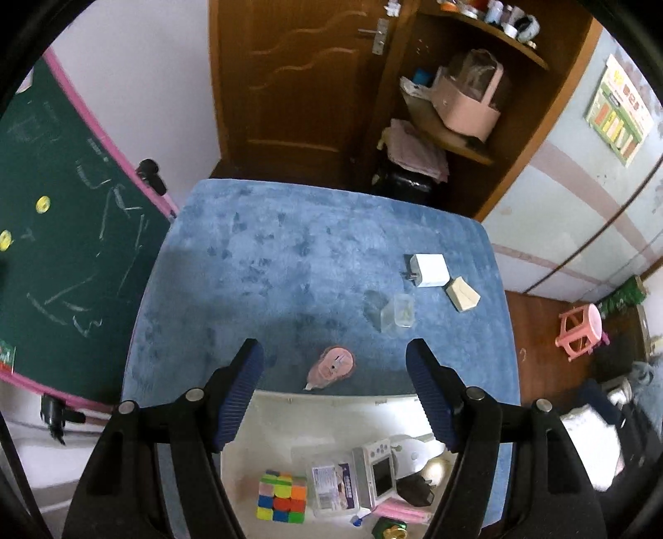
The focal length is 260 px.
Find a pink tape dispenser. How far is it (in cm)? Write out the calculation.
Position in the image: (333, 367)
Edges: (316, 389), (347, 349)
Size in the image = sqrt((347 - 316)^2 + (389 - 349)^2) = 51 px
Real size ≈ 6.7 cm
Depth = focal length * real size / size in the image = 260 * 6.7 / 51 = 34.2 cm
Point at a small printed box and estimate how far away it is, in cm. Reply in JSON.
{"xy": [333, 489], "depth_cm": 22.6}
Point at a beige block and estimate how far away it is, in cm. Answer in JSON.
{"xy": [461, 292], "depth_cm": 39.8}
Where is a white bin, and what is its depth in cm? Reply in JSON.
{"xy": [332, 408], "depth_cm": 30.5}
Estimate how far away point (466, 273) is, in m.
0.45
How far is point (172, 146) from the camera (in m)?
0.83
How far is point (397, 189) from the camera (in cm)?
103.3
